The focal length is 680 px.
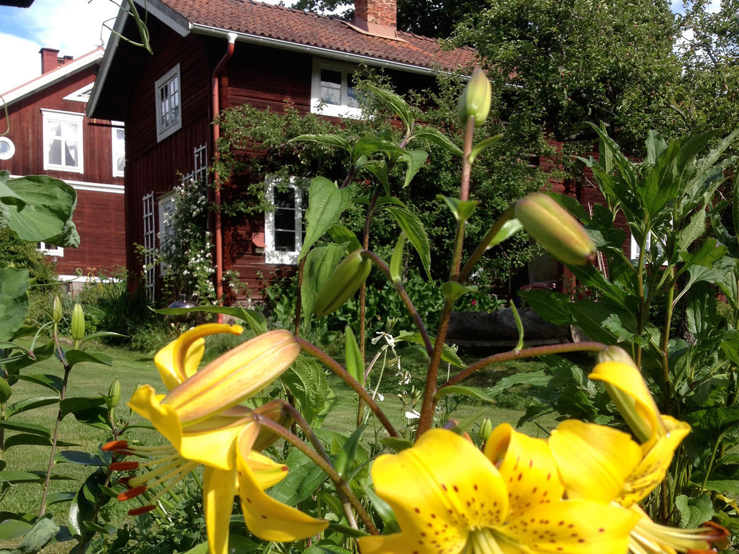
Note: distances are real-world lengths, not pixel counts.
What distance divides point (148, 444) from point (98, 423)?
280cm

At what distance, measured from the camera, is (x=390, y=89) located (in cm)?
1104

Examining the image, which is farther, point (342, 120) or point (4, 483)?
point (342, 120)

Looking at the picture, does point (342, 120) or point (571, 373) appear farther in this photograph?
point (342, 120)

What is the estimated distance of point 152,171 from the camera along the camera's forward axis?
45.4 ft

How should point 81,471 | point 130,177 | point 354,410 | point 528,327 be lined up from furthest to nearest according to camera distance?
point 130,177 → point 528,327 → point 354,410 → point 81,471

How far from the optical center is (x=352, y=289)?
71 centimetres

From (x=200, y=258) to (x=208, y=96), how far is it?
9.30ft

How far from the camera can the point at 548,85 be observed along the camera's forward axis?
945 cm

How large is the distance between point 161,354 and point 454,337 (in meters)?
9.10

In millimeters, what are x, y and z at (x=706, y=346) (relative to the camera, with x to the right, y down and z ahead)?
(624, 128, 1254)

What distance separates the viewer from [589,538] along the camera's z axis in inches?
19.1

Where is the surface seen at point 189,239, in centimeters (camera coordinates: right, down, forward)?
(-291, -61, 1094)

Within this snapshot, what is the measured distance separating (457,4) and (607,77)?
13.6 m

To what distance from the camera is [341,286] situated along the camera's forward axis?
0.71 metres

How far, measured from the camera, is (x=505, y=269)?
1126 cm

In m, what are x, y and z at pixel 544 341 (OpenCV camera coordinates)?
(2.43, 0.90, 9.41)

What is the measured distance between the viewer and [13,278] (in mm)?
1088

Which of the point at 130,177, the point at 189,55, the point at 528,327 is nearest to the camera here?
the point at 528,327

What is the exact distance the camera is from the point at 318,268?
1.03 metres

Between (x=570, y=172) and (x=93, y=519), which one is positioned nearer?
(x=93, y=519)

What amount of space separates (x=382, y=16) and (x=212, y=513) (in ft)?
45.0

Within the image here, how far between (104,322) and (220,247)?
8.89 ft
